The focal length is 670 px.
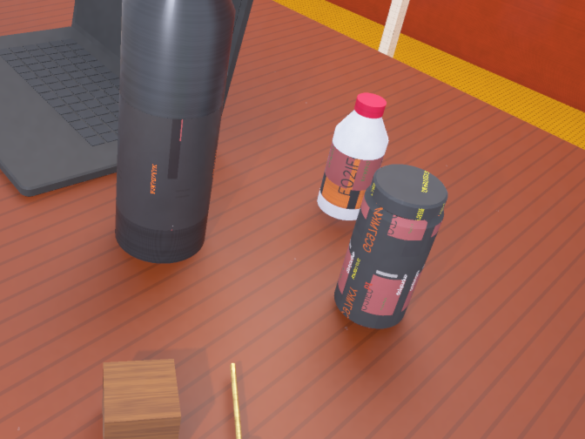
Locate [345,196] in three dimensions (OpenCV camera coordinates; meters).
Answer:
(0.056, -0.024, 0.714)

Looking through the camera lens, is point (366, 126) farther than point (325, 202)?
No

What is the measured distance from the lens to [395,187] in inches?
21.16

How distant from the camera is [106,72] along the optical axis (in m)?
0.88

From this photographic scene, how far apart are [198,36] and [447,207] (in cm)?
40.6

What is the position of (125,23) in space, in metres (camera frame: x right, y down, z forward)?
(-0.127, -0.149, 0.503)

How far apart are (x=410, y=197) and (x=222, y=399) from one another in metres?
0.21

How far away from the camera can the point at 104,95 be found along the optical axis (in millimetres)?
828

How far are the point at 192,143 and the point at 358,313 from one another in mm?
207

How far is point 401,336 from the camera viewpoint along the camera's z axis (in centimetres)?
60.6

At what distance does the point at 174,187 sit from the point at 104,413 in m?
0.21

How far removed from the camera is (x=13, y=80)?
2.684 ft

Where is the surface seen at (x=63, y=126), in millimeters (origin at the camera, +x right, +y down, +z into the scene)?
(-262, -106, 756)

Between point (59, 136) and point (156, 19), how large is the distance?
30.7 centimetres

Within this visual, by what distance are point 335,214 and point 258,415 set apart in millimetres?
279

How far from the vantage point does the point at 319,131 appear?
0.88 meters

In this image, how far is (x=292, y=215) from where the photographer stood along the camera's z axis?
0.72 m

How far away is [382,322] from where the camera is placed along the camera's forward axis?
59.6cm

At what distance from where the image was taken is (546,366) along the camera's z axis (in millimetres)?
611
